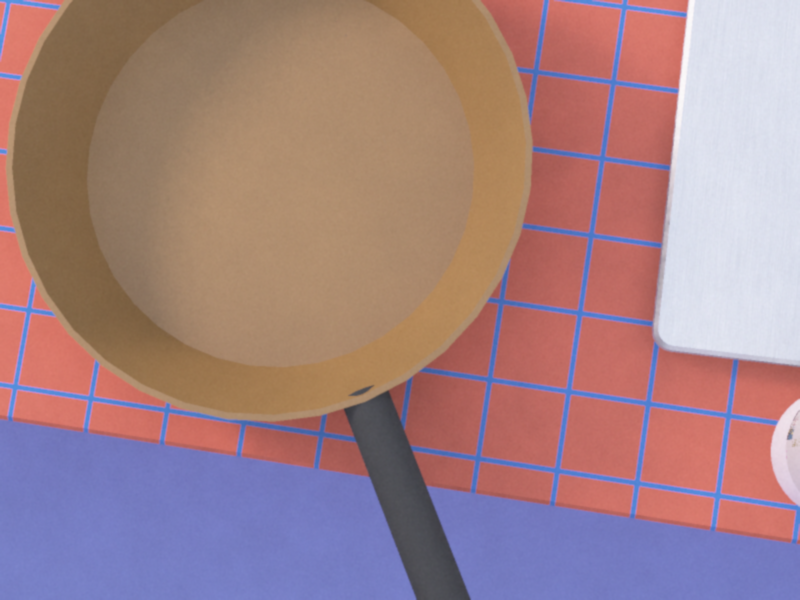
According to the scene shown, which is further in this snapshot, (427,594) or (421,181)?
(421,181)

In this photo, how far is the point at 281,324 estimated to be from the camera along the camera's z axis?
0.766 m

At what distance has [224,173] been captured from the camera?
2.544 feet

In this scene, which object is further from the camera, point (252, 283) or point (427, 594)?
point (252, 283)

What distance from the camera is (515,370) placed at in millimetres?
760

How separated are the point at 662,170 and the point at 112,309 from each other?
267 mm

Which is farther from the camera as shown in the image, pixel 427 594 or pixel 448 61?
pixel 448 61

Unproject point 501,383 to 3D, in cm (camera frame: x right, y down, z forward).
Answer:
(4.8, 3.9, 76.0)

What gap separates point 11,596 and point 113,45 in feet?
2.420

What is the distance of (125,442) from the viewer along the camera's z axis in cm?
138.9

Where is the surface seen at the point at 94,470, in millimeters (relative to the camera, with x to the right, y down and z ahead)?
(-261, 146, 1388)

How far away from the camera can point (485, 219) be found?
74.9cm

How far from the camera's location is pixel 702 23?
0.759 m

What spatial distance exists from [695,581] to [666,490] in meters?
0.625

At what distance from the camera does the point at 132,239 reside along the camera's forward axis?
0.775 meters

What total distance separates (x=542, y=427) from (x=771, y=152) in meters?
0.166

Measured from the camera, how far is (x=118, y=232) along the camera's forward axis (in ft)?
2.545

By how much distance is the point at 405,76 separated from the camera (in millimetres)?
775

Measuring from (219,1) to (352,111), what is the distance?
8.5cm

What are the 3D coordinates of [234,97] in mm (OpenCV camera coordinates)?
(-79, -97, 779)

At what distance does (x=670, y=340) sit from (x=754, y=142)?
10.0cm
